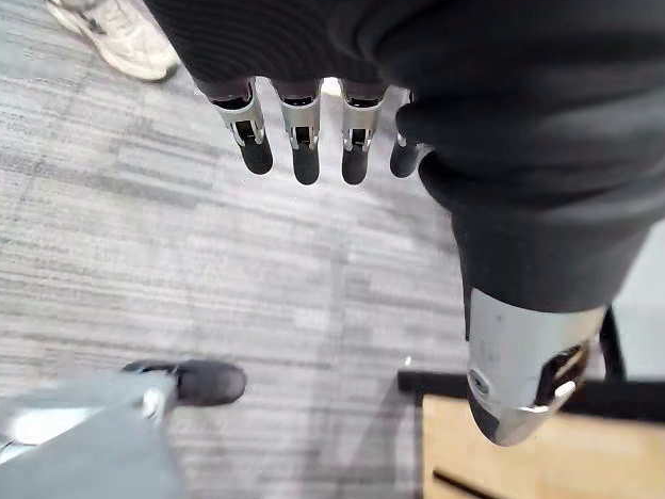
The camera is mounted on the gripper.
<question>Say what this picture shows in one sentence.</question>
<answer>A close-up view of black and silver robotic fingers above a grey patterned floor, with part of a shoe and a light wooden surface at the edges.</answer>
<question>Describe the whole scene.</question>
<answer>Black and silver mechanical fingers reach into view from the top and right, over a floor with a streaky grey pattern. A white shoe is partly visible at the top left, and a blurry grey part with a dark tip sits at the lower left. At the lower right is a light wood-coloured surface with a black edge.</answer>
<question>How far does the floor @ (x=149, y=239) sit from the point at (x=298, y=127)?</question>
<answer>53 cm</answer>
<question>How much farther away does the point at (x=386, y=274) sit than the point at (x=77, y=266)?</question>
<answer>16 cm</answer>
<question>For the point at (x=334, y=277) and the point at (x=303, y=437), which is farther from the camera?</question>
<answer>the point at (x=334, y=277)</answer>
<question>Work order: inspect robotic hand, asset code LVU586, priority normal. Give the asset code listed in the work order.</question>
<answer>The asset code is LVU586.</answer>
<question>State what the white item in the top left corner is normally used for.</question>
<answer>Wearing on a foot</answer>
